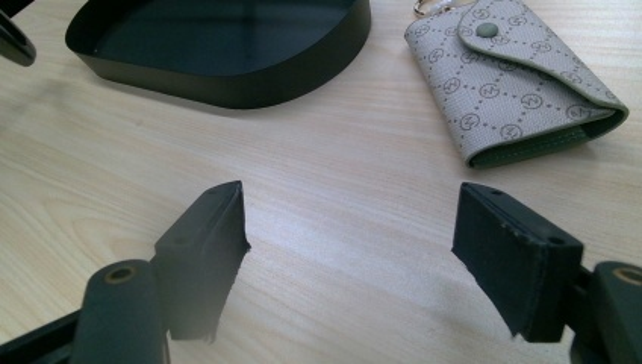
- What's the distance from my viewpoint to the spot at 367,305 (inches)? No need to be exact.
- about 5 in
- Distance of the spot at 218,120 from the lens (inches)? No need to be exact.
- about 9 in
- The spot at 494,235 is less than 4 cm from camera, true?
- nope
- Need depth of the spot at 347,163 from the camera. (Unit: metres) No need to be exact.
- about 0.18 m
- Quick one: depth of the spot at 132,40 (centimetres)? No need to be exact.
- about 32 cm
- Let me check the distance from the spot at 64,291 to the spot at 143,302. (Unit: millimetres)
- about 171 mm
